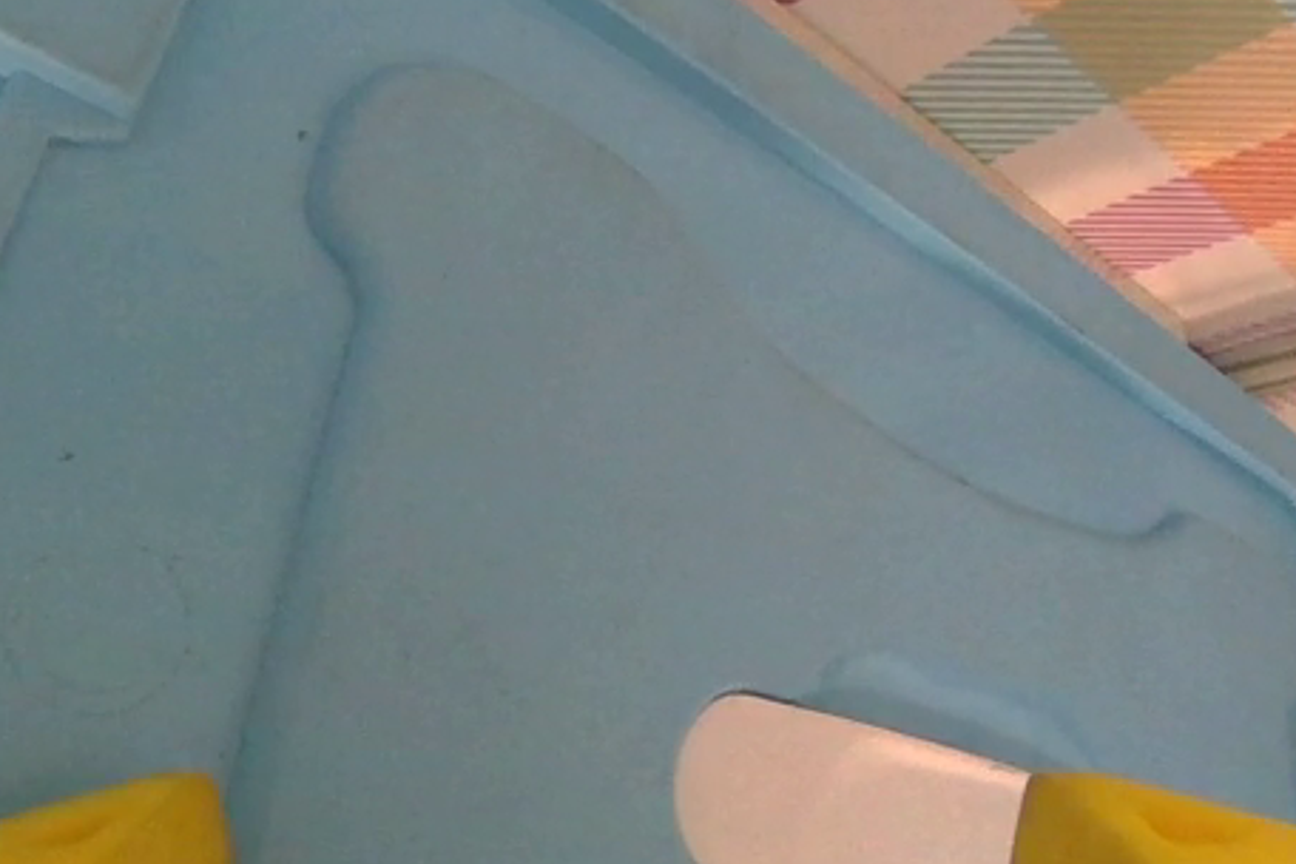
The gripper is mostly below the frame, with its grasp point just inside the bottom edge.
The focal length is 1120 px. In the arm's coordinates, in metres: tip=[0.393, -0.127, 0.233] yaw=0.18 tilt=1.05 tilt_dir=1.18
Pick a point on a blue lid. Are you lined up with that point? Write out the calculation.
Blue lid: pixel (339, 345)
Going straight down, the gripper lands at: (404, 838)
Offset right in the picture ≈ -0.013 m
Offset up in the picture ≈ 0.050 m
Picture right, in the arm's axes = (cos(yaw), sin(yaw)) = (cos(0.18), sin(0.18)) = (0.984, 0.179)
Picture up, in the arm's axes = (-sin(yaw), cos(yaw)) = (-0.179, 0.984)
Move = offset right · picture right + offset up · picture up = -0.013 · (0.984, 0.179) + 0.050 · (-0.179, 0.984) = (-0.022, 0.047) m
Target = tip + move = (0.393, -0.127) + (-0.022, 0.047) = (0.371, -0.080) m
Distance to move = √((-0.022)² + 0.047²) = 0.052 m
Lined up (within 0.02 m)? 0.052 ≥ 0.02, so no
